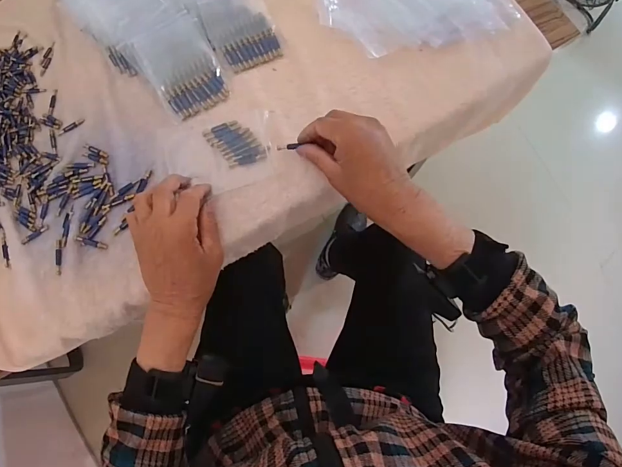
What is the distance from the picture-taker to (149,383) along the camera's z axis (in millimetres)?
325

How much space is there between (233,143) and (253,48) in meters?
0.127

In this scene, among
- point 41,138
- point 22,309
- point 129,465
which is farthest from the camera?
point 41,138

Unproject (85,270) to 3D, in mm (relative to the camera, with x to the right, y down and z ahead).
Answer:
(-238, 41, 370)

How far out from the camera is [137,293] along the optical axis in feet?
1.210

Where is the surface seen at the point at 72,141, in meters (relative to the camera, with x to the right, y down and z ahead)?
(-0.279, -0.110, 0.399)

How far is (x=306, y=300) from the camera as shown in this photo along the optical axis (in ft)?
3.815

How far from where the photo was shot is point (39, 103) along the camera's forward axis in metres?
0.415

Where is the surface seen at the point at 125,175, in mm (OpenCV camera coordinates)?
(-200, -63, 393)

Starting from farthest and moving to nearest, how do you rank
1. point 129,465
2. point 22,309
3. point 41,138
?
point 41,138 → point 22,309 → point 129,465

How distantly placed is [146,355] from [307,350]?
0.784 m

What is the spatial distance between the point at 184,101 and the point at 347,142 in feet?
0.646

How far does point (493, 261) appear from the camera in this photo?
1.092 ft

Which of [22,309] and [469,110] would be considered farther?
[469,110]

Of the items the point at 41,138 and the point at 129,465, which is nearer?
the point at 129,465

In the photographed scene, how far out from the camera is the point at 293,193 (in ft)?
1.300

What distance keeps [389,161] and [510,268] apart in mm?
152

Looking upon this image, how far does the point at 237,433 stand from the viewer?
0.417m

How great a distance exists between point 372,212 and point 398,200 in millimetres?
25

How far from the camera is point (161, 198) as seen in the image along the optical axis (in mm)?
350

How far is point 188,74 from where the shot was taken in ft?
1.340

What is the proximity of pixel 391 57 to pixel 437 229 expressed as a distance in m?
0.216
